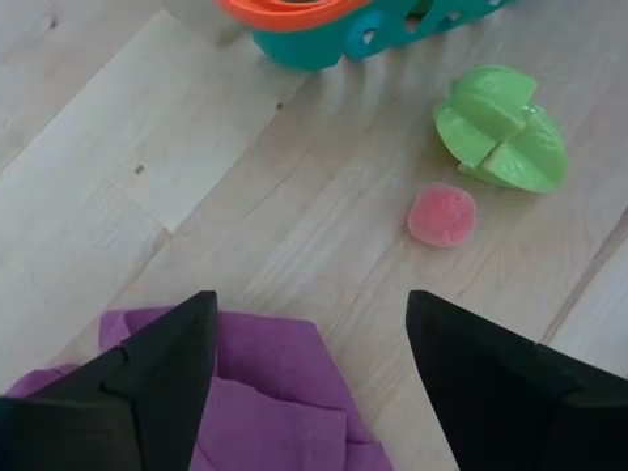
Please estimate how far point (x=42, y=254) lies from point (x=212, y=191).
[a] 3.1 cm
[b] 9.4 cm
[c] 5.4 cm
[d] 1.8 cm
b
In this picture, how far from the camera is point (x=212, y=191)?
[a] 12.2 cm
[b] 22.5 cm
b
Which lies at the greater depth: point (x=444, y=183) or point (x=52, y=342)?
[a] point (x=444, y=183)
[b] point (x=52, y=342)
a
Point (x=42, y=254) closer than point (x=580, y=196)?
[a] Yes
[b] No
a
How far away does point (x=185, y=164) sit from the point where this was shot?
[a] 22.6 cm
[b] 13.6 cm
a
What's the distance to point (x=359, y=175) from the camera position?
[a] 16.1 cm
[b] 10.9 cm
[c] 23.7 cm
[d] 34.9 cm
c
